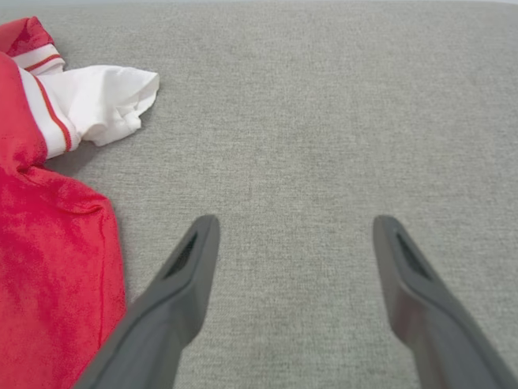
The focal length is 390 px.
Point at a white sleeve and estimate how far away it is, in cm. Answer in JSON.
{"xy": [100, 95], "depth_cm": 23.6}
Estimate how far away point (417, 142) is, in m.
0.249
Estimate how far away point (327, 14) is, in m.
0.349
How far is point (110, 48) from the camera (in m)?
0.309
